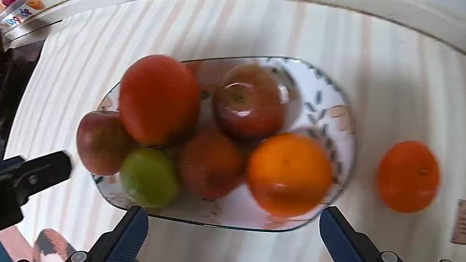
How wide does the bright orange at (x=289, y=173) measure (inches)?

Maybe 2.5 in.

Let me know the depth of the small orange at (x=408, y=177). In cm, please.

Close to 14.3 cm.

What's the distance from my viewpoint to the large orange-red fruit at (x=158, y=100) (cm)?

It's about 17.4 cm away.

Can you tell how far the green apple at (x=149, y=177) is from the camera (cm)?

Maybe 17.9 cm.

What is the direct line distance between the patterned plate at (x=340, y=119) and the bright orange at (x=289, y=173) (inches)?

My estimate is 3.1 in.

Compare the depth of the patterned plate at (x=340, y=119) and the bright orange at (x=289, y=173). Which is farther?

The patterned plate is farther.

